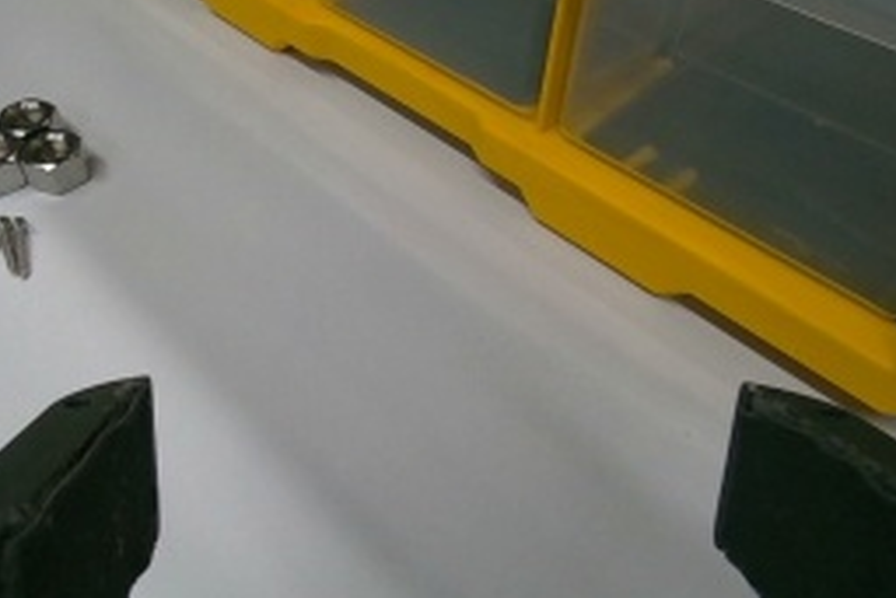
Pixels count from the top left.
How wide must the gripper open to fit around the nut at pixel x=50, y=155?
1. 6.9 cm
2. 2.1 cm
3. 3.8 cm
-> 2
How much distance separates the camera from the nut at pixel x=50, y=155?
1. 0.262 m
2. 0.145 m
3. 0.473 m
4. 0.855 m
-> 1
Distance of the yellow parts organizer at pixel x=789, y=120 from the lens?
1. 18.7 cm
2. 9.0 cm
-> 1
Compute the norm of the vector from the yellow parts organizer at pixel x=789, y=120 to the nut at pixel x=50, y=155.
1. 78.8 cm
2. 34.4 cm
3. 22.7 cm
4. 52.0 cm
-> 3
